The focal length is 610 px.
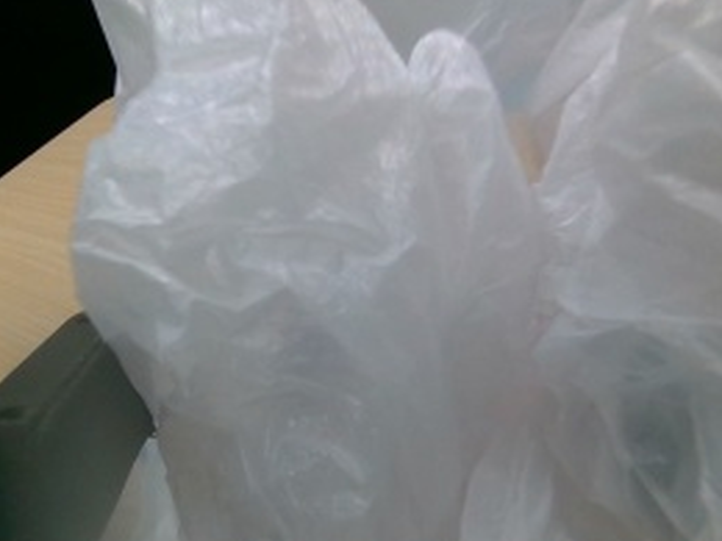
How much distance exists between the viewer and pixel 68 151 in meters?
0.594

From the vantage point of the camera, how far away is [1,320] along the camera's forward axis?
39.7 cm

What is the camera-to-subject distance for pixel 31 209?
1.680 feet

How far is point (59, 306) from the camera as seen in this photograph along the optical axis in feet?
1.285

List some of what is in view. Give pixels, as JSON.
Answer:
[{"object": "crumpled bag", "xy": [423, 306]}]

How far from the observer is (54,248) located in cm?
45.1
